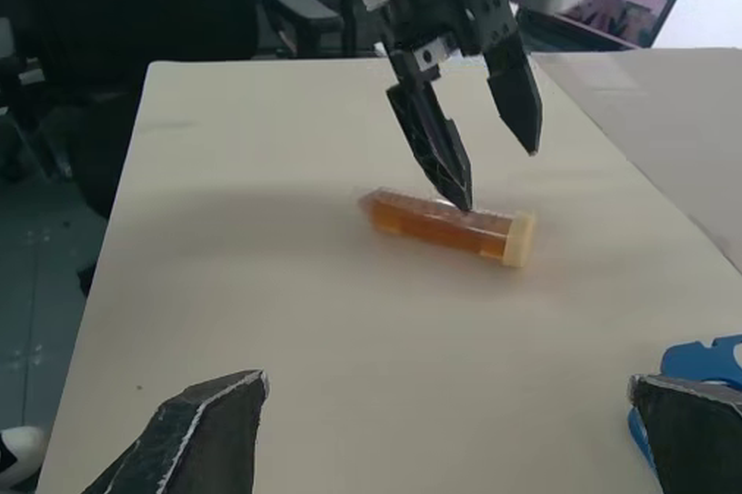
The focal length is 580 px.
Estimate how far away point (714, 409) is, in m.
0.077
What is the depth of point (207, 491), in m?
0.071
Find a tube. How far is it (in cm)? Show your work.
Location: (443, 222)
Opposite edges: (366, 214), (529, 243)
Size in the image = √((529 − 366)² + (243 − 214)²) = 166 px
Physical size ≈ 10.3 cm
Distance = focal length × physical size / size in the image = 580 × 10.3 / 166 = 36.0 cm
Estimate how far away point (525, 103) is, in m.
0.325
